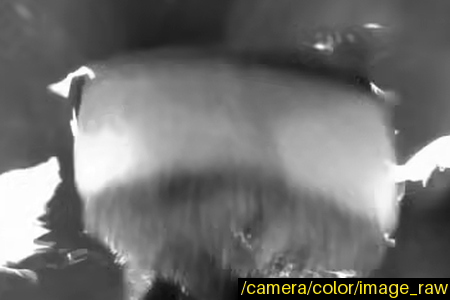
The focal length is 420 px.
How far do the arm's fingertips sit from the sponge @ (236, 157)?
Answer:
0.034 metres
